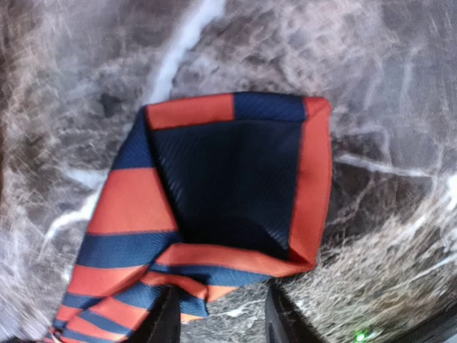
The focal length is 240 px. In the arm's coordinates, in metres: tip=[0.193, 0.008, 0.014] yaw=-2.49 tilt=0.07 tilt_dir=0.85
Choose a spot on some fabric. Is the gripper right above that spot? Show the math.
Fabric: at (211, 207)
Where the gripper would land: (222, 296)
Gap right in the image ≈ -0.003 m
Gap up in the image ≈ 0.047 m
Image right, in the arm's axes = (cos(yaw), sin(yaw)) = (cos(-2.49), sin(-2.49)) = (-0.795, -0.606)
Image up, in the arm's axes = (-sin(yaw), cos(yaw)) = (0.606, -0.795)
Move = gap right × image right + gap up × image up = -0.003 × (-0.795, -0.606) + 0.047 × (0.606, -0.795) = (0.031, -0.036) m
Target = tip + move = (0.193, 0.008) + (0.031, -0.036) = (0.224, -0.028) m
Distance to move = √(0.031² + (-0.036)²) = 0.048 m
Lined up (within 0.02 m)? 0.048 ≥ 0.02, so no
